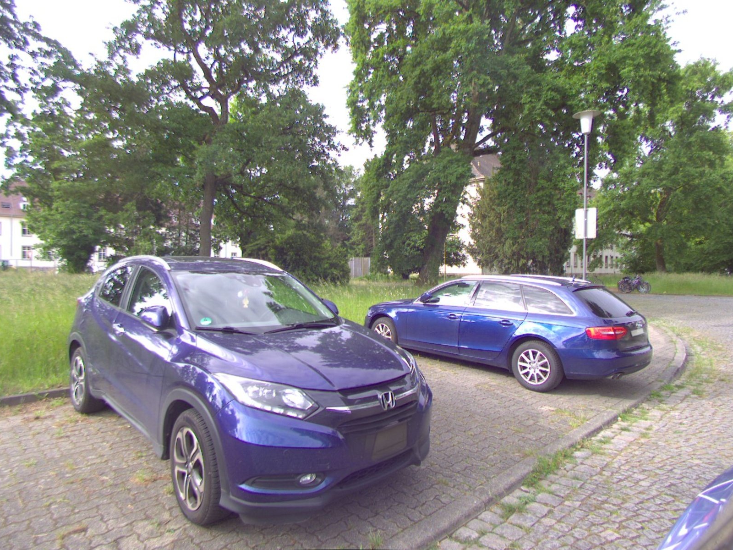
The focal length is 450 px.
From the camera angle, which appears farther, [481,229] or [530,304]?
[481,229]

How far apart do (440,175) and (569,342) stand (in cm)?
1644

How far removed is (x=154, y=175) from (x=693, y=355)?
2122 cm

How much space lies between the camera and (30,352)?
218 inches

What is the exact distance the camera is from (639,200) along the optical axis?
154ft

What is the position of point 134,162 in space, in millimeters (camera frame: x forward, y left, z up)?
(20017, 10435, 4901)

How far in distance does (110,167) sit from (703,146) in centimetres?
5225

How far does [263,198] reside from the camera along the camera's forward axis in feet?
91.4

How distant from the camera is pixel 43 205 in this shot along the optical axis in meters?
42.6

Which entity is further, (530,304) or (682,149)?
(682,149)

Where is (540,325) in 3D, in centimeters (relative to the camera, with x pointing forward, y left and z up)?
(602, -225, -62)

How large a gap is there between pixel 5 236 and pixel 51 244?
46.3 metres

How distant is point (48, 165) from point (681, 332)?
49.3 m

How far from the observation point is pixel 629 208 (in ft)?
181

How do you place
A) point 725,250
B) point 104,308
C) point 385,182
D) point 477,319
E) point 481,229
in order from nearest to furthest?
point 104,308 < point 477,319 < point 385,182 < point 481,229 < point 725,250

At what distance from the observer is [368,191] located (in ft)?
100

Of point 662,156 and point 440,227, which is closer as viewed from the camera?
point 440,227

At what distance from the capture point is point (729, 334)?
11240mm

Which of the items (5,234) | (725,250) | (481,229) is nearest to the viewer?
(481,229)

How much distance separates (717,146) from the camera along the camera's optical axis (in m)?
46.2

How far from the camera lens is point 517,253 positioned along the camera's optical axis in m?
40.4

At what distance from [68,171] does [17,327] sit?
1671 inches

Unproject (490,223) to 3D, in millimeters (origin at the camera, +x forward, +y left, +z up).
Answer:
(41613, -11197, 4470)
